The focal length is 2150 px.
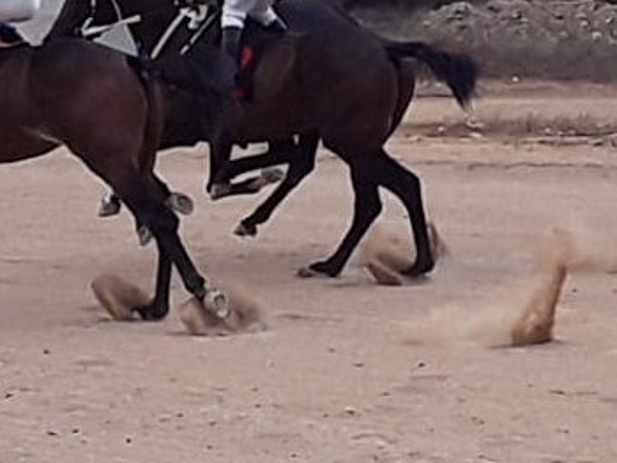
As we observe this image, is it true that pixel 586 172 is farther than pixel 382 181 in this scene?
Yes

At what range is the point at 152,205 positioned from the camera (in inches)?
441

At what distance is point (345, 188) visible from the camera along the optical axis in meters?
19.0

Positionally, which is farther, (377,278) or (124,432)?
(377,278)

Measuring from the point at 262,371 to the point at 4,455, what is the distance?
1.87m

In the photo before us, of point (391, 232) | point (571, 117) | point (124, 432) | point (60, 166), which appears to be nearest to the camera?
point (124, 432)

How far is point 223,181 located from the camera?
526 inches

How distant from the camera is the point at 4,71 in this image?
11381 millimetres

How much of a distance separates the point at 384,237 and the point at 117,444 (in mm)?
5686

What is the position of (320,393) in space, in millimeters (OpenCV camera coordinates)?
(53, 674, 9030)

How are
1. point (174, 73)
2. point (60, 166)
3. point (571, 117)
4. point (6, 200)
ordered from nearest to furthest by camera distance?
point (174, 73) < point (6, 200) < point (60, 166) < point (571, 117)

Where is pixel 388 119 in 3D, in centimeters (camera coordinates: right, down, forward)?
(49, -69, 1323)

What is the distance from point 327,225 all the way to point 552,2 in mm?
38381

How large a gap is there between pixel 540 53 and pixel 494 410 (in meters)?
34.6

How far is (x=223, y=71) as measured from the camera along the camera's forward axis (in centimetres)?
1236

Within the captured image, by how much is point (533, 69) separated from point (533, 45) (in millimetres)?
3807

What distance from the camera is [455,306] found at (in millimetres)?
11471

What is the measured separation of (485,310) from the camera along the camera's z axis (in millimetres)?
11141

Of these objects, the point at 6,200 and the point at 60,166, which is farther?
the point at 60,166

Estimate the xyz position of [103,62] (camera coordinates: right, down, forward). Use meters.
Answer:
(-1.06, -0.87, 11.20)

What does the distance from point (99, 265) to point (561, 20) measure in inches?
1427

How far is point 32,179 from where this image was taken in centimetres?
2027

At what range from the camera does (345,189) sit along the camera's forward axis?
18.8m
